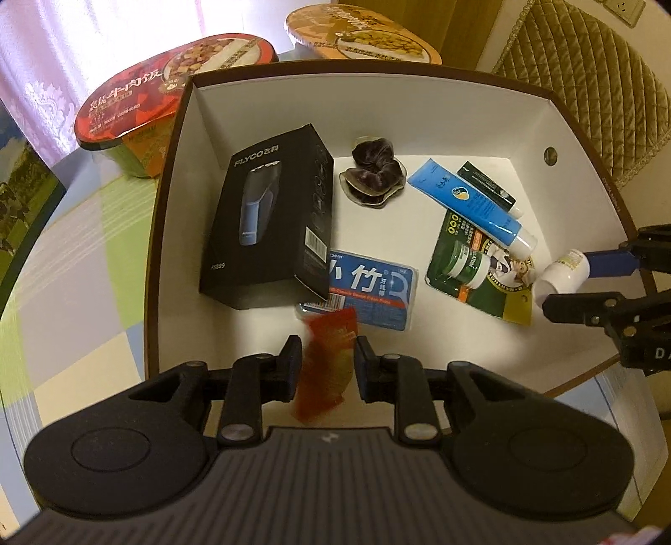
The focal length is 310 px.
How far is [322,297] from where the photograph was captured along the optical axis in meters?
0.201

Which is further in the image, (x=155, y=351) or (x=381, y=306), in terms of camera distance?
(x=381, y=306)

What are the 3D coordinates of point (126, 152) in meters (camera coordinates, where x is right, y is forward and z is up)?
(-0.184, 0.225, 0.103)

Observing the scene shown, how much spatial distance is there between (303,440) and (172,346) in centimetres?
10.7

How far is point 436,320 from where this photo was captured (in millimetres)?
249

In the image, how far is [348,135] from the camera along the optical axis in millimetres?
274

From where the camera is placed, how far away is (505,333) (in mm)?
247

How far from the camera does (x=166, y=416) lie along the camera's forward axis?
2.36 inches

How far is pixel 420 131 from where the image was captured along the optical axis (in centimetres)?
27.8

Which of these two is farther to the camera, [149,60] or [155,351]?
[149,60]

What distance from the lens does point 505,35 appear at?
526 millimetres

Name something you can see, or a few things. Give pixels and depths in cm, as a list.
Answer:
- brown cardboard box (419,80): 21.7 cm

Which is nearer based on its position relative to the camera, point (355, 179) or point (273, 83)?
point (273, 83)

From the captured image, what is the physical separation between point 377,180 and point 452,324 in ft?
0.452

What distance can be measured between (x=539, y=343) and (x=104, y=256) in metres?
0.428

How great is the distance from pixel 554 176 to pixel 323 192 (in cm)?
24.5

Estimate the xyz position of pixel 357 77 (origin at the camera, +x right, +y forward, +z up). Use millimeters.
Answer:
(21, 212, 148)

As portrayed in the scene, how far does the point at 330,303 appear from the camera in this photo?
0.216 meters
